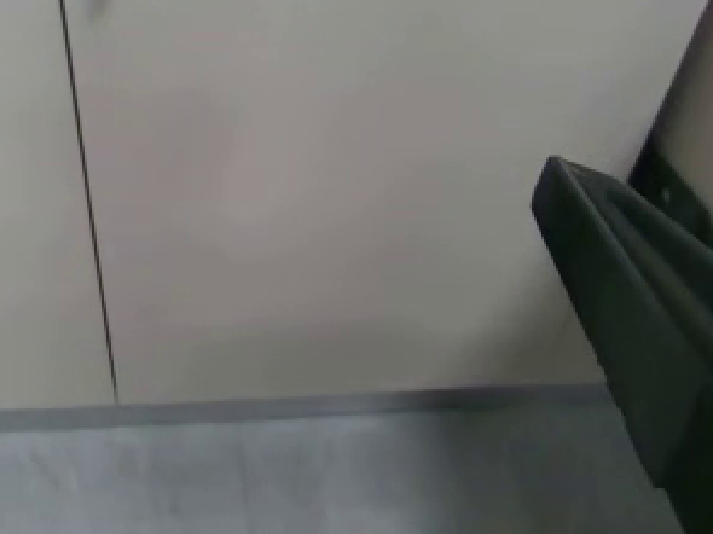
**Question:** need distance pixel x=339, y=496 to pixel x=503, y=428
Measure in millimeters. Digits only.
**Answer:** 205

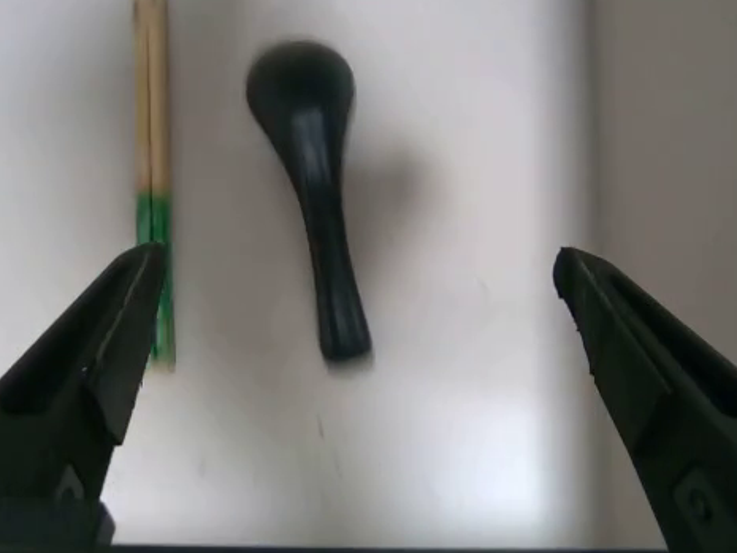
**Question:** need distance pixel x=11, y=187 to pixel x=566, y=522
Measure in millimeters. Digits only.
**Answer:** 281

